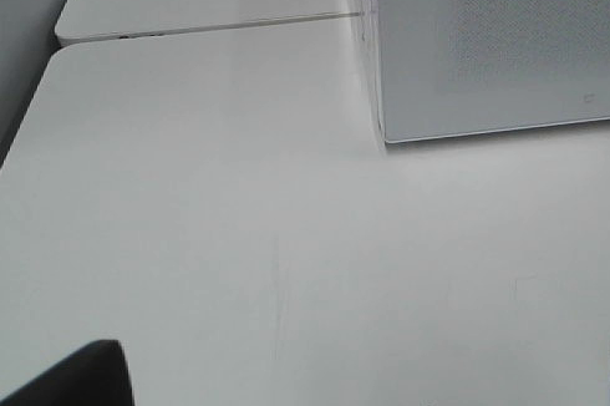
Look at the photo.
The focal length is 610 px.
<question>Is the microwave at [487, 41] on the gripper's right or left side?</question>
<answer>right</answer>
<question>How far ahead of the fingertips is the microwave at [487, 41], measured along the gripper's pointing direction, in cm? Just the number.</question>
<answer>37.6</answer>
